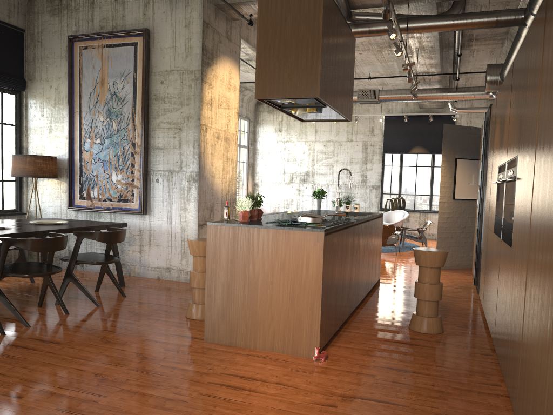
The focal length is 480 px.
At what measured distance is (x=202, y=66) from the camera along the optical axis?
7.81m

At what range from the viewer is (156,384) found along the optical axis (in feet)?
12.8

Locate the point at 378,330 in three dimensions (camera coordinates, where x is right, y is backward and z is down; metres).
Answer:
(1.20, -5.64, 1.27)

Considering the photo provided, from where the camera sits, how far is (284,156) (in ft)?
62.6

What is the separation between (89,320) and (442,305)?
4.88 m

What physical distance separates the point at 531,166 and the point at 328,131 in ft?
50.5

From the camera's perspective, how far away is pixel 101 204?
8.53 meters

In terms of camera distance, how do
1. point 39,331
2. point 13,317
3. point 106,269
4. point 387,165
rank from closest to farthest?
1. point 39,331
2. point 13,317
3. point 106,269
4. point 387,165

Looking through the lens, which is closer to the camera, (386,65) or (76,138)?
(76,138)

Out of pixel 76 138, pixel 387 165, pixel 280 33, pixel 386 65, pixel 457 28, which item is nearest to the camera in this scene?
pixel 280 33

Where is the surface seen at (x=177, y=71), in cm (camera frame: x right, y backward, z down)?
(-163, -792, -250)

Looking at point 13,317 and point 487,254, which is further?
point 487,254

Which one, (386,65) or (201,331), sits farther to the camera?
(386,65)

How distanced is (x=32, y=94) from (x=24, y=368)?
653 cm

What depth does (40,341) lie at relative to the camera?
487cm

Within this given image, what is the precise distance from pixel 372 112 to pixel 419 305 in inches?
524

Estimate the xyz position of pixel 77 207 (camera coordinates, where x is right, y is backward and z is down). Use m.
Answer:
(-3.62, -8.71, -0.29)

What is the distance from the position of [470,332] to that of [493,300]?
0.62 meters

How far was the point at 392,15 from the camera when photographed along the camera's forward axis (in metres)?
5.98

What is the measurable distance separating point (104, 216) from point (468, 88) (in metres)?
9.86

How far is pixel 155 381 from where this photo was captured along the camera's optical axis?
398 cm

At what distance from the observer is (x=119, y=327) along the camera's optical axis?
5.41m

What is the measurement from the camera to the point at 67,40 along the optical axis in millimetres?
8652
